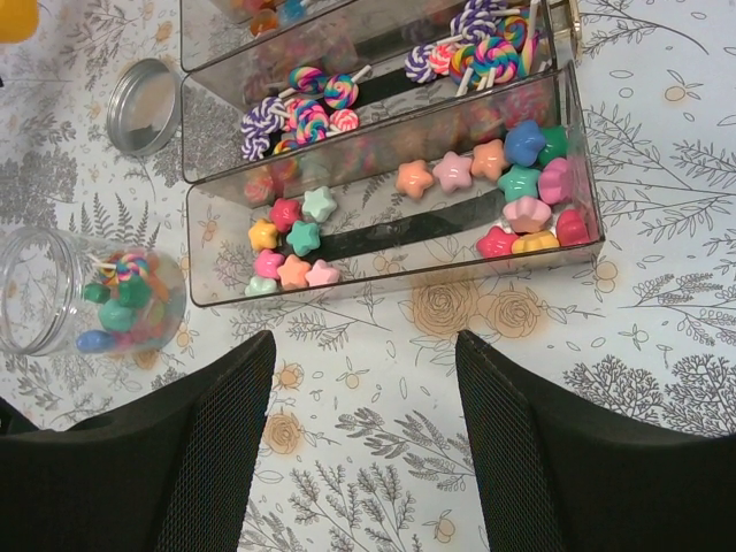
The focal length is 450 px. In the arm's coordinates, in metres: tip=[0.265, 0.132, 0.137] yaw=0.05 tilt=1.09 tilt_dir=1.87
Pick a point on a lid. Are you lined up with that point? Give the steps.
Lid: at (144, 112)
Where the gripper would land, going straight down: (459, 345)
Gap right in the image ~ -0.279 m
Gap up in the image ~ 0.209 m
Image right, in the arm's axes = (cos(yaw), sin(yaw)) = (cos(0.05), sin(0.05)) = (0.999, 0.050)
Image up, in the arm's axes = (-sin(yaw), cos(yaw)) = (-0.050, 0.999)
Move = gap right * image right + gap up * image up = -0.279 * (0.999, 0.050) + 0.209 * (-0.050, 0.999) = (-0.289, 0.195) m
Goal = tip + move = (0.265, 0.132) + (-0.289, 0.195) = (-0.024, 0.327) m
Distance to move = sqrt((-0.289)**2 + 0.195**2) = 0.349 m
Lined up (within 0.02 m)? 0.349 >= 0.02, so no
